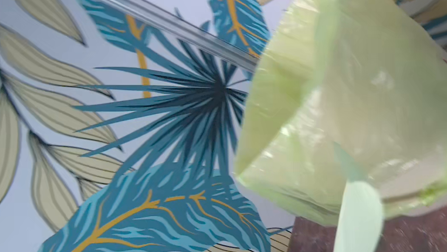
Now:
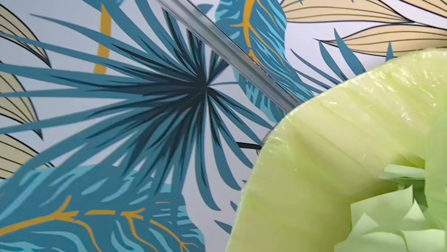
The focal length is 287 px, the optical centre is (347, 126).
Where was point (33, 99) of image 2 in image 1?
[110, 125]
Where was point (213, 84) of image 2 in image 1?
[229, 85]
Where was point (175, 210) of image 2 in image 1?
[228, 188]
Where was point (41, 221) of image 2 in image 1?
[137, 210]
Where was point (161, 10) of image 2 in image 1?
[176, 39]
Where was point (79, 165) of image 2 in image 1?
[151, 166]
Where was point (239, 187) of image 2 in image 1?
hidden
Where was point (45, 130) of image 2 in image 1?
[123, 145]
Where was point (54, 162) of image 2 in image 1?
[134, 167]
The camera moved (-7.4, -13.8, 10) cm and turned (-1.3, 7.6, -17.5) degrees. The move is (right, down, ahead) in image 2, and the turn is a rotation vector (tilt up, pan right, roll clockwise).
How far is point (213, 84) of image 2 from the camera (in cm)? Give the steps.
Match in image 1: (229, 85)
Lens distortion: small
With the camera's turn undone = (229, 85) rotated by (1.3, -7.6, 17.5) degrees = (202, 34)
Parallax in y = 34 - 84 = -50 px
Pixels from centre = 34 - 126 = -92 px
Depth = (focal length · move down - pixels from centre · move ahead) / parallax = (287 · (-13.8) - (-92) · 10) / (-50) = (-3960.6 - (-920)) / (-50) = -3040.6 / (-50) = 60.8 cm
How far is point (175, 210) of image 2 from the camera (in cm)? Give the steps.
Match in image 1: (228, 188)
Lens distortion: small, but non-square pixels can throw off triangulation
Estimated depth ≈ 56.9 cm
